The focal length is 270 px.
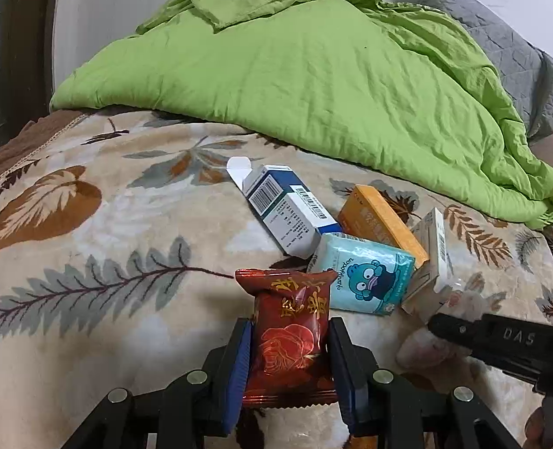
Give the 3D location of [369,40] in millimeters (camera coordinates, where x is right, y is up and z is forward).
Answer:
(184, 394, 449)

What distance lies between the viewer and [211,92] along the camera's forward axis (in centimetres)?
37.5

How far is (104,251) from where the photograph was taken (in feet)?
0.619

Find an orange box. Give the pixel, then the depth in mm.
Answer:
(380, 222), 228 mm

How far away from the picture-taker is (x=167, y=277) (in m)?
0.178

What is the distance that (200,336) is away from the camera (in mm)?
152

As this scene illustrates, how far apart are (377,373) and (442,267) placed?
0.502ft

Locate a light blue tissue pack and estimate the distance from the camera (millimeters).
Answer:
[363, 278], 179 millimeters

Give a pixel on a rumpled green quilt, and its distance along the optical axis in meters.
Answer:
[314,73], 0.398 meters

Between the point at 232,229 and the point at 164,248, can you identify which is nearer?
the point at 164,248

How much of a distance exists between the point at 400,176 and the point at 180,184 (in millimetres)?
343

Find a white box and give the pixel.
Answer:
[432, 256]

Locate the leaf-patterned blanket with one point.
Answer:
[71,270]

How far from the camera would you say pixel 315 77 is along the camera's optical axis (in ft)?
1.305

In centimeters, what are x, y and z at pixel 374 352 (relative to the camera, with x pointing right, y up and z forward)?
(7.1, -9.2, 17.2)

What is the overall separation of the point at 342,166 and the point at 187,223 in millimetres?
273

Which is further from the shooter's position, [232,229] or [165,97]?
[165,97]

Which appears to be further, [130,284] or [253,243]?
[253,243]

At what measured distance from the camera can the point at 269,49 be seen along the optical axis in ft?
1.266

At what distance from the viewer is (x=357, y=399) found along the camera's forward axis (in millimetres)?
64

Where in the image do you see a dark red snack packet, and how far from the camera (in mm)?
(290, 336), 101 mm

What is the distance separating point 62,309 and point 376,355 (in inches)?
9.06

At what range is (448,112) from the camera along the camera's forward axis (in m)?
0.471
